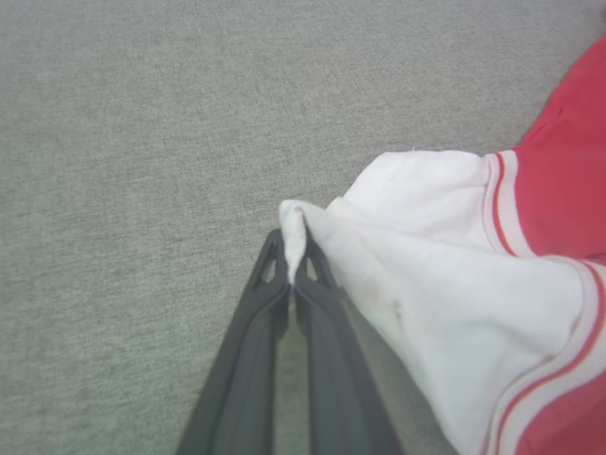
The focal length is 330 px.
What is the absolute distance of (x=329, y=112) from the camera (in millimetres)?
174

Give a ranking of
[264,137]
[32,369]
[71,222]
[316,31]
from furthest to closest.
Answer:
[316,31] > [264,137] > [71,222] > [32,369]

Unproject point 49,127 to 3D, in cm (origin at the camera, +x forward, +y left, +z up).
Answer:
(16.0, 12.6, 4.9)

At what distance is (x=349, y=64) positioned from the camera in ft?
0.637

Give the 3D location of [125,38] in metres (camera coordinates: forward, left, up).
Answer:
(0.199, 0.111, 0.118)

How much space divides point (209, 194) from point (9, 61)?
16.2cm

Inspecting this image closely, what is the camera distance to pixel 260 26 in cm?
21.0

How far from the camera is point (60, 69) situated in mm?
182

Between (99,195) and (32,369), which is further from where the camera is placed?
(99,195)

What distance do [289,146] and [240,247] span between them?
57 mm

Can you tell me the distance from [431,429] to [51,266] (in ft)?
0.507

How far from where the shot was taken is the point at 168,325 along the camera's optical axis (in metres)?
0.122

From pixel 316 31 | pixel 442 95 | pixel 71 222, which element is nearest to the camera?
pixel 71 222

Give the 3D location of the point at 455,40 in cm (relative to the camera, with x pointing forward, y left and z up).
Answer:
(21.3, -10.4, 12.7)

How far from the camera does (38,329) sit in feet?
0.386

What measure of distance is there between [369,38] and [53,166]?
195 mm

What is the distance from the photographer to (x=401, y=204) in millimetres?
142

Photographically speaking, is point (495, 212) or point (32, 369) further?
point (495, 212)

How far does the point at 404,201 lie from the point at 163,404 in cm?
12.0

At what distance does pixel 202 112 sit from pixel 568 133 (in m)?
0.198

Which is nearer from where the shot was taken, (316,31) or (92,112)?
(92,112)

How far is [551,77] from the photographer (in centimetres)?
20.0

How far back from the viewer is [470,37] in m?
0.216
